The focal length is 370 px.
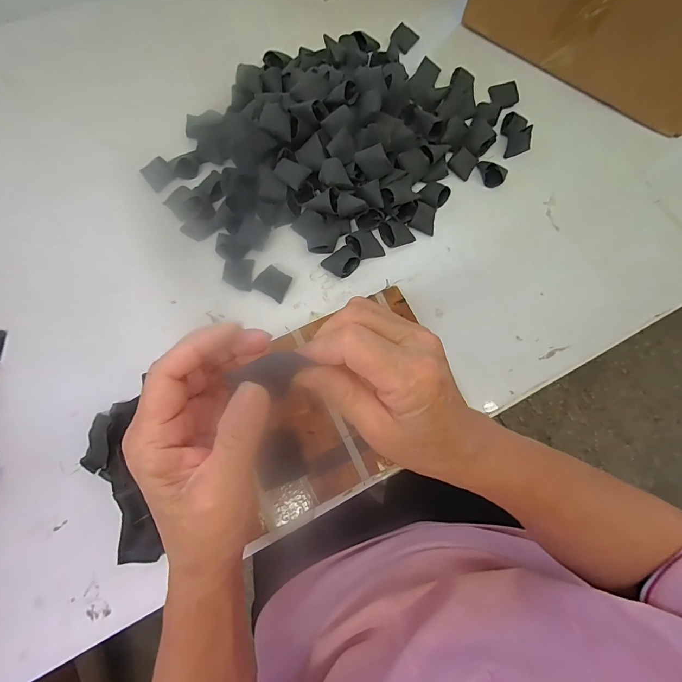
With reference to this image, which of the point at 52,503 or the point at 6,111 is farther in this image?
the point at 6,111

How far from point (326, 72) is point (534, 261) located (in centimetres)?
36.8

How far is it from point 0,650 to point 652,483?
150.5 cm

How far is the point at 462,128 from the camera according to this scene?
491mm

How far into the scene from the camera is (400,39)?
0.557 metres

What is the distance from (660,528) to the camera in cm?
25.6

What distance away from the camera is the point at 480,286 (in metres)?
0.468

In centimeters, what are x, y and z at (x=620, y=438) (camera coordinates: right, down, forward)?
(87.1, 30.1, 119.0)

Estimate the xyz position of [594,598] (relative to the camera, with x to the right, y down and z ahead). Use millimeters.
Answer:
(157, 159, 239)

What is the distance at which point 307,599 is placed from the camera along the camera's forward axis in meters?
0.355

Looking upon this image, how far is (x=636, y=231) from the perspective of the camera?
0.511 meters

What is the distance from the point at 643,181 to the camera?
52.1cm

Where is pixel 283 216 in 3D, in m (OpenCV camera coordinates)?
(-0.075, -0.162, 0.462)

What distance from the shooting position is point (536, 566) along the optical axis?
11.23 inches

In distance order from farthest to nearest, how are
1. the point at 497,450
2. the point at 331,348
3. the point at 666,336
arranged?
the point at 666,336, the point at 497,450, the point at 331,348

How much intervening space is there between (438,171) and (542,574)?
45.9 cm

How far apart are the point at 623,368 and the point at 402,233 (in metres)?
1.216

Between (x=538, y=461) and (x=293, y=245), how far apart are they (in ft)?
1.145

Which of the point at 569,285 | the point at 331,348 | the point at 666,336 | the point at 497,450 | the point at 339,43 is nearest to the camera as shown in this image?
the point at 331,348

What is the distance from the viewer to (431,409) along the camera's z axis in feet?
0.568

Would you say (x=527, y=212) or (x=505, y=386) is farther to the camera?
(x=527, y=212)

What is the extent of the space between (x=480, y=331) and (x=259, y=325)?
0.880 ft

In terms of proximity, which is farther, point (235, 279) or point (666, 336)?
point (666, 336)
